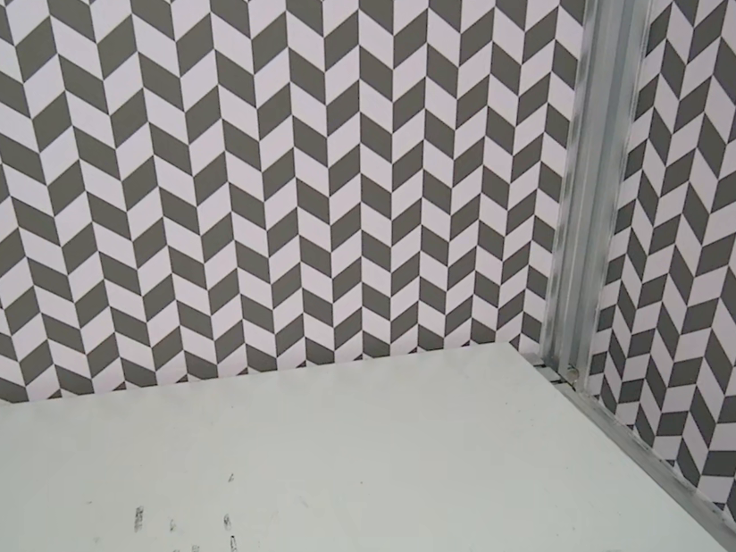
the depth at the spot at (638,82)? (Unit: mm) Answer: 481
Camera distance of the spot at (677,318)? (Unit: mm) Answer: 447
which is nearer, the spot at (246,63) or the spot at (559,125) Answer: spot at (246,63)
Does the spot at (639,127) lie beyond 1000mm of the camera? (yes/no) Answer: No.
